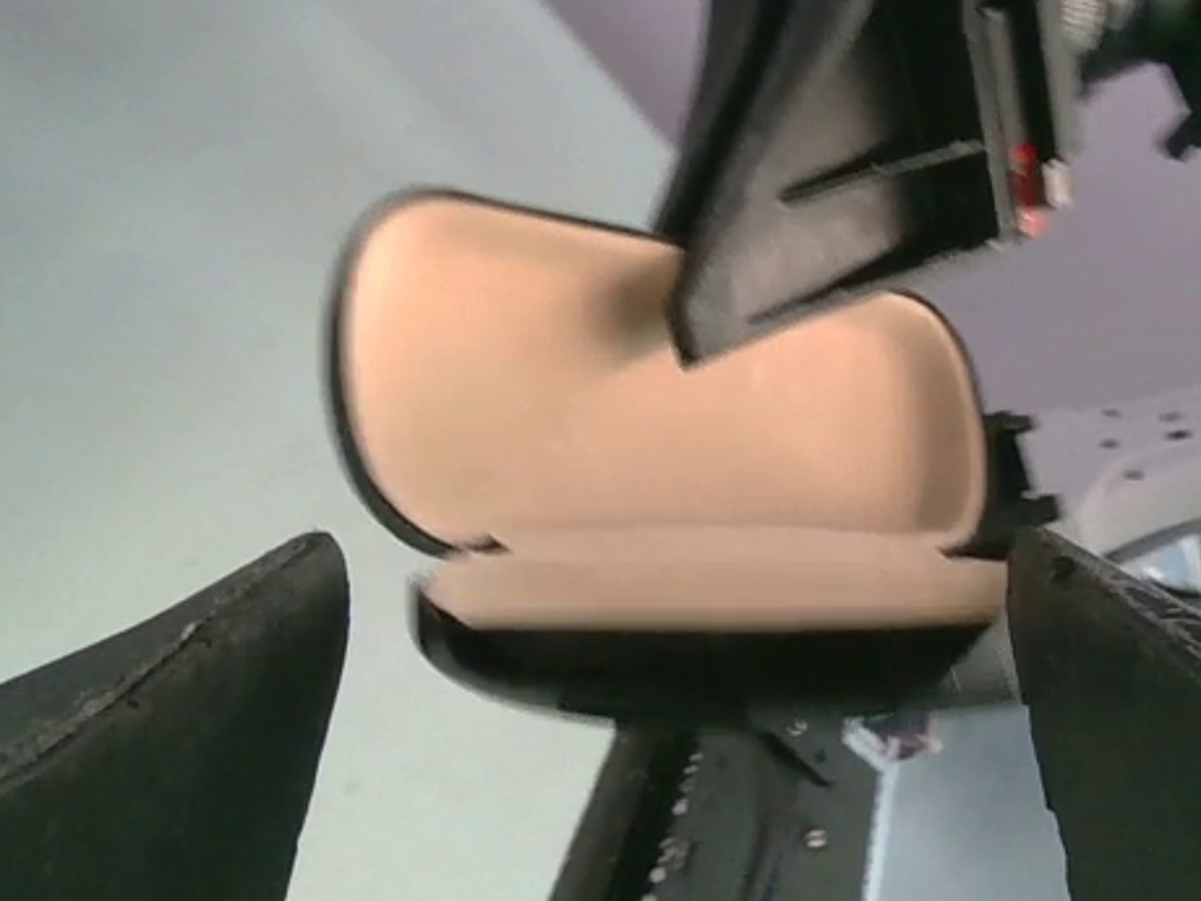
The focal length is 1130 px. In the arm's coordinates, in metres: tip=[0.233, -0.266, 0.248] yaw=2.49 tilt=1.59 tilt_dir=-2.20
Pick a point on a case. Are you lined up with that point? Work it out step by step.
Case: at (776, 565)
Spot straight below the gripper: (607, 598)
Gap right in the picture ≈ 0.025 m
Gap up in the picture ≈ 0.012 m
Picture right, in the arm's axes = (cos(yaw), sin(yaw)) = (cos(2.49), sin(2.49)) = (-0.795, 0.606)
Picture up, in the arm's axes = (-sin(yaw), cos(yaw)) = (-0.606, -0.795)
Move = gap right * picture right + gap up * picture up = 0.025 * (-0.795, 0.606) + 0.012 * (-0.606, -0.795) = (-0.027, 0.006) m
New position = tip + move = (0.233, -0.266) + (-0.027, 0.006) = (0.206, -0.260) m
Distance to move = sqrt((-0.027)^2 + 0.006^2) = 0.028 m
Lined up (within 0.02 m)? 0.028 >= 0.02, so no
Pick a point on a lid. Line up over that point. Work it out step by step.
Lid: at (531, 421)
Spot straight below the gripper: (607, 598)
Gap right in the picture ≈ -0.006 m
Gap up in the picture ≈ 0.039 m
Picture right, in the arm's axes = (cos(yaw), sin(yaw)) = (cos(2.49), sin(2.49)) = (-0.795, 0.606)
Picture up, in the arm's axes = (-sin(yaw), cos(yaw)) = (-0.606, -0.795)
Move = gap right * picture right + gap up * picture up = -0.006 * (-0.795, 0.606) + 0.039 * (-0.606, -0.795) = (-0.019, -0.035) m
New position = tip + move = (0.233, -0.266) + (-0.019, -0.035) = (0.214, -0.301) m
Distance to move = sqrt((-0.019)^2 + (-0.035)^2) = 0.040 m
Lined up before moving (within 0.02 m)? 0.040 >= 0.02, so no
